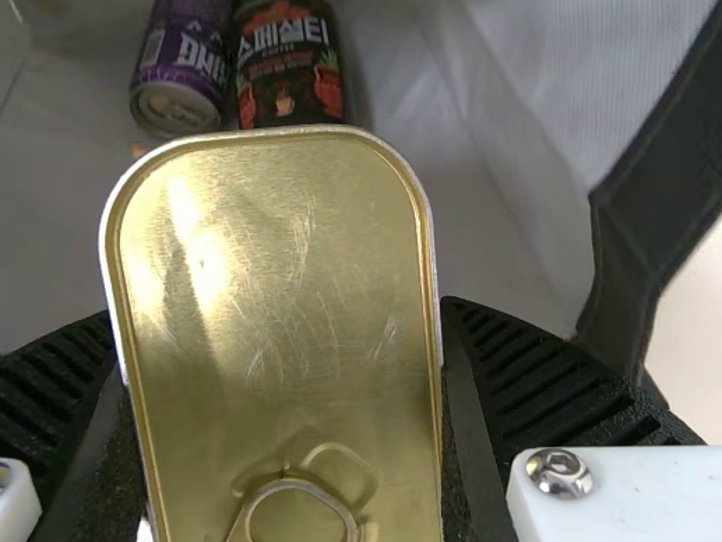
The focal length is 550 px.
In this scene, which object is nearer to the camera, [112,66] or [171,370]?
[171,370]

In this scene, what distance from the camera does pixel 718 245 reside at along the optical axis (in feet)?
0.987

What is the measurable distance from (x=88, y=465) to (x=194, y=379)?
0.89 inches

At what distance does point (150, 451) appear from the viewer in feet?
0.297

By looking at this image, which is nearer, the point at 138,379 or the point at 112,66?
the point at 138,379

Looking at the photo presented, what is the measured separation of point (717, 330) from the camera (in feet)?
0.929

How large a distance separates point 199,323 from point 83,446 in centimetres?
2.5

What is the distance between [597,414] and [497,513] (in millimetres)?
25

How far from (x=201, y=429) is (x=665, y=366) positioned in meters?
0.259

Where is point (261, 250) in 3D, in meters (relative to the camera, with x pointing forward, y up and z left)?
(0.091, 0.003, 0.017)

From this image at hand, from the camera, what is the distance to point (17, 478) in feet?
0.203

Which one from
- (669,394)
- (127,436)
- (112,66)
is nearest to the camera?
(127,436)

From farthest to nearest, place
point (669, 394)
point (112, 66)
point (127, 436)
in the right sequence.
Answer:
point (112, 66), point (669, 394), point (127, 436)

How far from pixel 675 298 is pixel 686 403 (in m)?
0.054

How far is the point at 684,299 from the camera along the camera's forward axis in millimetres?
291

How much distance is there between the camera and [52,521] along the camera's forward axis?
0.210 feet

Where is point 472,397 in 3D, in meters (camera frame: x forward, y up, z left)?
(0.085, -0.019, -0.017)

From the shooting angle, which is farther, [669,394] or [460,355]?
[669,394]

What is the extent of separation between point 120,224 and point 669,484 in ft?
0.275

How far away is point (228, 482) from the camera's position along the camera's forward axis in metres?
0.093

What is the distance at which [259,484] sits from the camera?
0.094 m

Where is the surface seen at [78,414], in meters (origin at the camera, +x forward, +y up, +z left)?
(0.080, -0.021, 0.042)

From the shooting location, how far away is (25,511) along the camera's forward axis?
0.062 m
